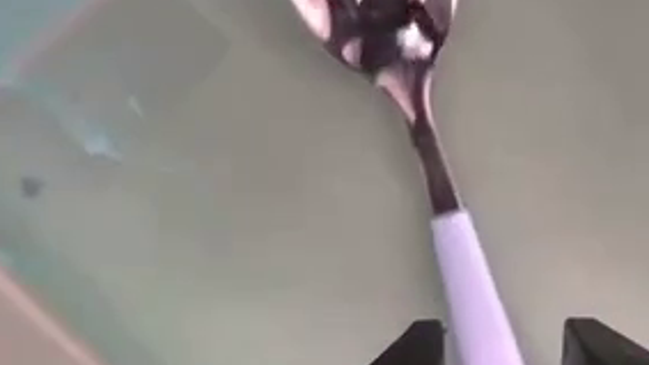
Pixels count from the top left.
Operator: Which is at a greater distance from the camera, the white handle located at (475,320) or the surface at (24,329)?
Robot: The surface at (24,329).
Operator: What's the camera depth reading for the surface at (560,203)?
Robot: 14.5 centimetres.
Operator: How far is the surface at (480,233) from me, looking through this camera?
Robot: 14.9 centimetres.
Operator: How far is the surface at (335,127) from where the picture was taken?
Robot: 14.8 centimetres.
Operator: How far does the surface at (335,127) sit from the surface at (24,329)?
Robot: 8.2 centimetres.
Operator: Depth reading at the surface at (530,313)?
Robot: 15.2 centimetres.
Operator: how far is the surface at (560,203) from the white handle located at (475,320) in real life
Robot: 2.9 centimetres.
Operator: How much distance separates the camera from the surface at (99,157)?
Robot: 15.7 centimetres.
